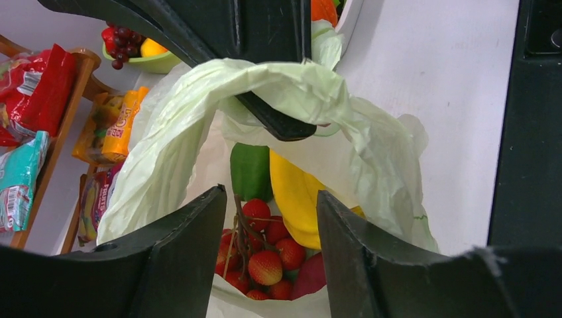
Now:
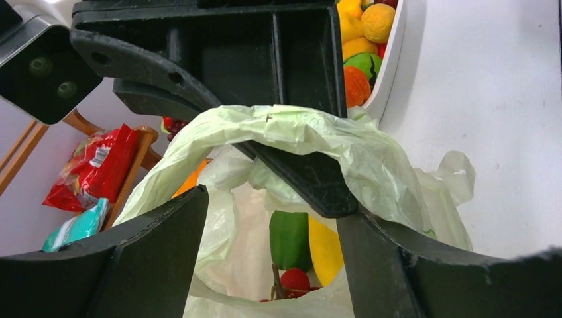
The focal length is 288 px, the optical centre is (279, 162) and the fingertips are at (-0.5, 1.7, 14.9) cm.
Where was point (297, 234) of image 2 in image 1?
[259, 166]
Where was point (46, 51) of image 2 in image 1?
out of view
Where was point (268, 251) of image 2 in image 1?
[229, 183]
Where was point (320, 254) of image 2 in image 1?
[280, 186]
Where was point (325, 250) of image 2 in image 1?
[285, 182]
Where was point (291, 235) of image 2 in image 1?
[253, 168]
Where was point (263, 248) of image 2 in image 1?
[223, 180]
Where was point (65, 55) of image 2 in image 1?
out of view
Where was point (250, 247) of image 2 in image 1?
[210, 179]
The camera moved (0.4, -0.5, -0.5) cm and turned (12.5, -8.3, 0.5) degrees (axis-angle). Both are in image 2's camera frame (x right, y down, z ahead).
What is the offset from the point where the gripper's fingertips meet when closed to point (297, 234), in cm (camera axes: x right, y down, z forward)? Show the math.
In image 1: (259, 166)
Lens distortion: small
Corrected for the turn = (259, 166) rotated by (-12.5, 8.3, -0.5) degrees = (301, 230)
Parallax in x = 301 − 297 = 4 px, too small to triangulate
Depth ≈ 36.1 cm
Right of the camera = (x − centre x) × depth / focal length = (297 − 279) × 36.1 / 288 = 2.3 cm
Down from the camera = (y − centre y) × depth / focal length = (234 − 162) × 36.1 / 288 = 9.0 cm
From the fingertips = (right, down, depth) − fingertips = (2.3, 9.0, 36.1) − (-0.5, 1.7, 14.9) = (2.8, 7.3, 21.2) cm
If I closed now, would that point be between the fingertips? no
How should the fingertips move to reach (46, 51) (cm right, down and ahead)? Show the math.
In image 1: out of view, so can't triangulate
Depth ≈ 13.1 cm
Right of the camera ≈ -10.8 cm
Down from the camera ≈ -5.1 cm
From the fingertips = (right, down, depth) − fingertips = (-10.8, -5.1, 13.1) − (-0.5, 1.7, 14.9) = (-10.3, -6.8, -1.8) cm
If I closed now, would that point be between the fingertips? no
